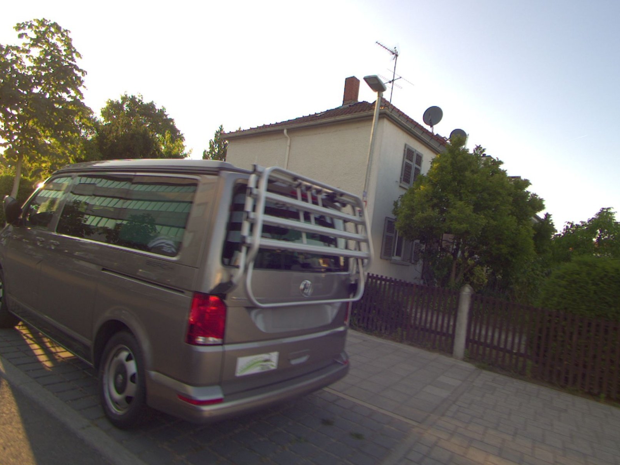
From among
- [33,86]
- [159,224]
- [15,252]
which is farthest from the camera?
[33,86]

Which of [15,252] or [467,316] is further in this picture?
[467,316]

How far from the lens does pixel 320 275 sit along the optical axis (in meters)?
3.10

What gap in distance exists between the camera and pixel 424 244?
12085 mm

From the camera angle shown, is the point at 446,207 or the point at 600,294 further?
the point at 446,207

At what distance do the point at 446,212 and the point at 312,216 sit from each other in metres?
8.70

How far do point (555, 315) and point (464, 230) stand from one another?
394 centimetres

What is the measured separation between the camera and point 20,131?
7.08 meters

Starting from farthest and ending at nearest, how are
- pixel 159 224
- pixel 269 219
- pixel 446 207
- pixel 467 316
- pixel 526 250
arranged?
pixel 446 207
pixel 526 250
pixel 467 316
pixel 159 224
pixel 269 219

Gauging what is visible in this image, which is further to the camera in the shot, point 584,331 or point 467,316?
point 467,316

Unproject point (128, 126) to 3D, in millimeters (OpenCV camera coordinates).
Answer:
(-9243, -5230, 20194)

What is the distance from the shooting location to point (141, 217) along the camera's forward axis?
311 cm

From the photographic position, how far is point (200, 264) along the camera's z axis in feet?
7.87

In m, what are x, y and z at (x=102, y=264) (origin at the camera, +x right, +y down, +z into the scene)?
(-1.63, 0.24, 3.10)

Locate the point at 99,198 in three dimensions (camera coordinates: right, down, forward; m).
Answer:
(-1.85, -0.29, 3.47)

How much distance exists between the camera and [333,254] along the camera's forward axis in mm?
3130

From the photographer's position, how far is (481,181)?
9.59 m

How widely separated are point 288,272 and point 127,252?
1.23 metres

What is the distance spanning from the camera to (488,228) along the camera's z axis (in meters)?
9.61

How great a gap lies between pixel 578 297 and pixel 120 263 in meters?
5.82

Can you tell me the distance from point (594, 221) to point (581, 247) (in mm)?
1418

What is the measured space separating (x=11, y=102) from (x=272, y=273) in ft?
19.7

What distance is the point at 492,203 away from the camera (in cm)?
961
